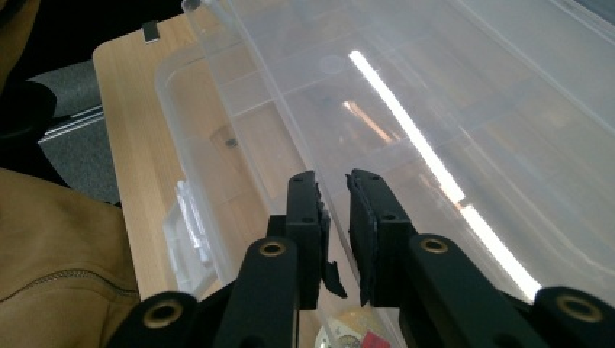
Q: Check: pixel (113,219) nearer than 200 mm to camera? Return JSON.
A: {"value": false}
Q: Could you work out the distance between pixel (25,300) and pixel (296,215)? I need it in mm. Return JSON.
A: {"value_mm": 243}
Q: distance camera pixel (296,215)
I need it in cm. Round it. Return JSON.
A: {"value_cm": 8}
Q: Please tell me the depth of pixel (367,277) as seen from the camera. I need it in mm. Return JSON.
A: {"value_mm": 79}
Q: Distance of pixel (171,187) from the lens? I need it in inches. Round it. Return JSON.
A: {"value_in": 13}
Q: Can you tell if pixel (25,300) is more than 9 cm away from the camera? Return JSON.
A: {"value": true}
